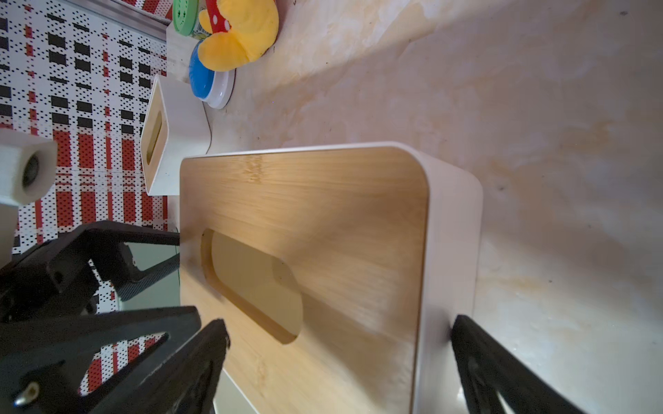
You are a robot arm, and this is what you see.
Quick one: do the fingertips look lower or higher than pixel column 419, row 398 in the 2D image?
Higher
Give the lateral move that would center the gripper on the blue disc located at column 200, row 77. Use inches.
Left by 7.5in
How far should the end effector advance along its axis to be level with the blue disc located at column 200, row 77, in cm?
Roughly 30.2cm
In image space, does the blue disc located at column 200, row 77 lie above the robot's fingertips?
Yes
